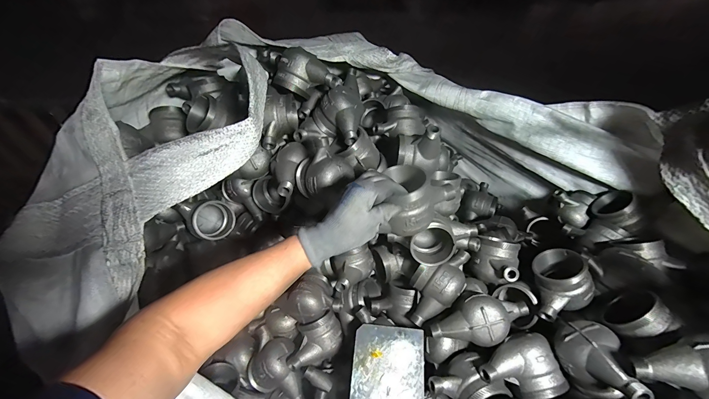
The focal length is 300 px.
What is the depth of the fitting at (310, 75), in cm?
59.8
